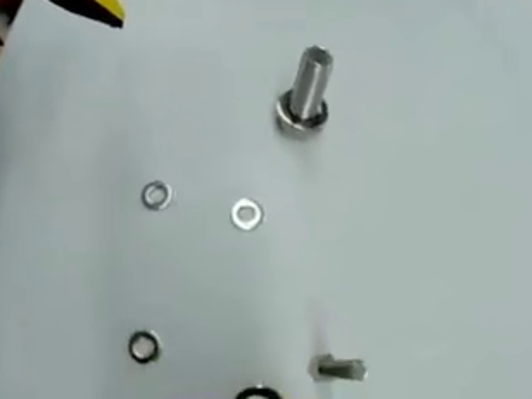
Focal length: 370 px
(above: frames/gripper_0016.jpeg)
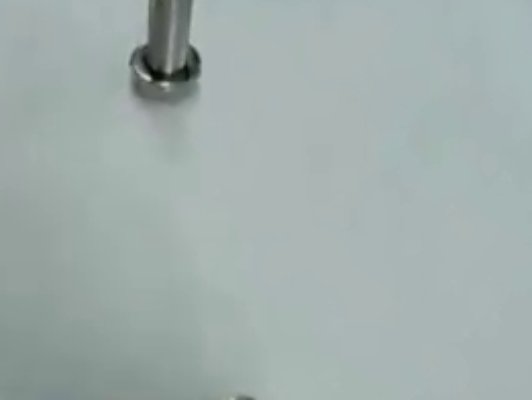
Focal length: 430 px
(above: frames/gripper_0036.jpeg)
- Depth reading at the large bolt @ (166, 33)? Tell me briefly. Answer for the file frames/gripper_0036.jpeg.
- Approximately 7.1 in.
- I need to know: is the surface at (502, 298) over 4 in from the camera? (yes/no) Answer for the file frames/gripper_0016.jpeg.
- yes
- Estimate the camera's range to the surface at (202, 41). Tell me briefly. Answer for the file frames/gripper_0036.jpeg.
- Close to 9.5 in.
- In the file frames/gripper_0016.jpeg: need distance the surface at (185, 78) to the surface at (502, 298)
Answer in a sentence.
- I get 11.2 in.
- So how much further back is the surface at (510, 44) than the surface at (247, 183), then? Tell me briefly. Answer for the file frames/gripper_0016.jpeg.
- by 5.1 in
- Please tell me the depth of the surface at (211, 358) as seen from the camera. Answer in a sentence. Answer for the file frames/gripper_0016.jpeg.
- It's roughly 7.3 in from the lens.
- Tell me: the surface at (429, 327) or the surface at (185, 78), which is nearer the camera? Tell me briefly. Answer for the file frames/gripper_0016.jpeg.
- Looks like the surface at (429, 327).
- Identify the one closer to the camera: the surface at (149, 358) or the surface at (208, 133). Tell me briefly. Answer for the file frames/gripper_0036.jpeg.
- the surface at (149, 358)
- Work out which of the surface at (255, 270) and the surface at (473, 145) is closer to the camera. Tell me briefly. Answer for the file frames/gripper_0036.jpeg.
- Looks like the surface at (255, 270).
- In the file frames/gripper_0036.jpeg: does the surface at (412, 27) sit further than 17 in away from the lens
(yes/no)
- no
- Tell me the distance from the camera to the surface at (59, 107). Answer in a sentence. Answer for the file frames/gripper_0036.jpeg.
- That's 7.8 in.
